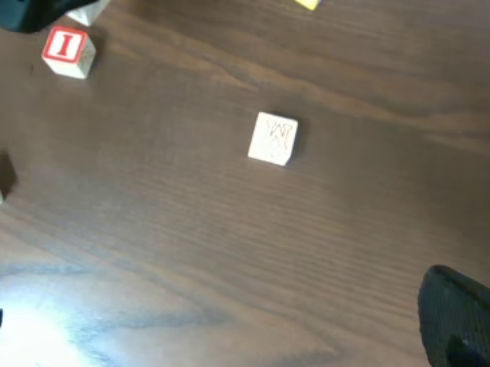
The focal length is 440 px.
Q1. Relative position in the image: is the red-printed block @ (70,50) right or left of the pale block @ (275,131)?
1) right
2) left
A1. 2

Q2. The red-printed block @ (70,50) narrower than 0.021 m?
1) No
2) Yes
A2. 1

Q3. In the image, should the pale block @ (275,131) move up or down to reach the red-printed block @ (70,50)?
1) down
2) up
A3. 2

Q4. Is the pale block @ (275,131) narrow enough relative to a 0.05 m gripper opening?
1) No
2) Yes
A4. 2

